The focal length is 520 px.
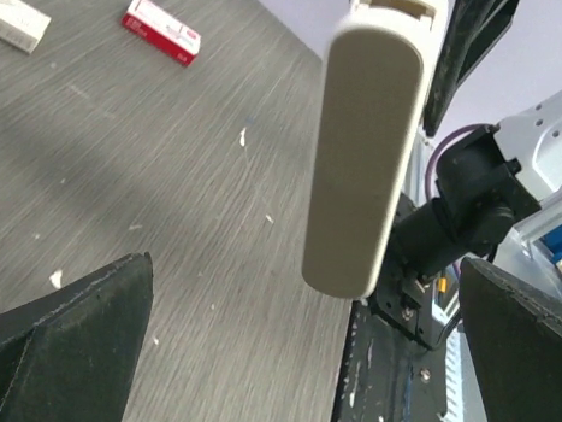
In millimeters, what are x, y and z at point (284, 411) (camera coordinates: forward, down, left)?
(326, 125, -3)

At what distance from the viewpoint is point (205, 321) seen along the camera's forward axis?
1.078 ft

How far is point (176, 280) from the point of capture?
1.094 feet

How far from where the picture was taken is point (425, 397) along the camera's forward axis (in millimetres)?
415

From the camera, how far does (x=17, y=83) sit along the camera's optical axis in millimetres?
344

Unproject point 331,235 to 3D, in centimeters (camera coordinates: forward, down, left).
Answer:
(17.3, 0.8, -1.7)

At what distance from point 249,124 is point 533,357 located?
42.1 cm

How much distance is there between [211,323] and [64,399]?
0.769 ft

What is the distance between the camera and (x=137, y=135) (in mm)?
388

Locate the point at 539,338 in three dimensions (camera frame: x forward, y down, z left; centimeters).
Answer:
(9.4, 2.4, -4.8)

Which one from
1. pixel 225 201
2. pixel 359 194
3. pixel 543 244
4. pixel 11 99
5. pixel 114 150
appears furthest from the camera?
pixel 543 244

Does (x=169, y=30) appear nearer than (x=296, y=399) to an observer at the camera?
No

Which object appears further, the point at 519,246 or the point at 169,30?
the point at 519,246

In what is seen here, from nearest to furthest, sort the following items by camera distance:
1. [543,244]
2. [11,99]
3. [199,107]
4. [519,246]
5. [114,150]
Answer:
[11,99], [114,150], [199,107], [519,246], [543,244]

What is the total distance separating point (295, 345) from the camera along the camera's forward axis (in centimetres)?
36.5

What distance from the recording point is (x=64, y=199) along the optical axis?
315 millimetres

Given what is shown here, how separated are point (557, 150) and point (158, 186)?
0.314 metres

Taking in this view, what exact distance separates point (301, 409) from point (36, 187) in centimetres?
21.1

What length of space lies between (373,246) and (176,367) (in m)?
0.172

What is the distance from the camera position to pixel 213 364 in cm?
31.4

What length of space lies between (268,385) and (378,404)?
101 millimetres

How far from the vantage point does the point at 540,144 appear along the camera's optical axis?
0.408 meters

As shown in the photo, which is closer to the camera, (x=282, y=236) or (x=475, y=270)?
(x=475, y=270)
